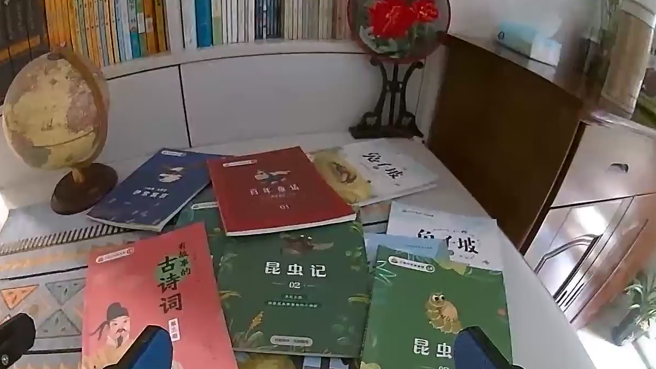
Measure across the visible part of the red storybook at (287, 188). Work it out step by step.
Actual size ≈ 15.3 cm
Edge pixels: (216, 199), (326, 183)
Size in the image = √((326 - 216)² + (199 - 183)²) = 111 px
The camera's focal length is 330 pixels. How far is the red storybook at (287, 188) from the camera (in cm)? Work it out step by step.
Distance = focal length · actual size / size in the image = 330 · 15.3 / 111 = 45.5 cm
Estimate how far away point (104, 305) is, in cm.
32.3
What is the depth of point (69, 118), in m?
0.35
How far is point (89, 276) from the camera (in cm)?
35.3
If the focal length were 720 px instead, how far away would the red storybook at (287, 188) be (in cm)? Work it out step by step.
Distance = focal length · actual size / size in the image = 720 · 15.3 / 111 = 99.2 cm
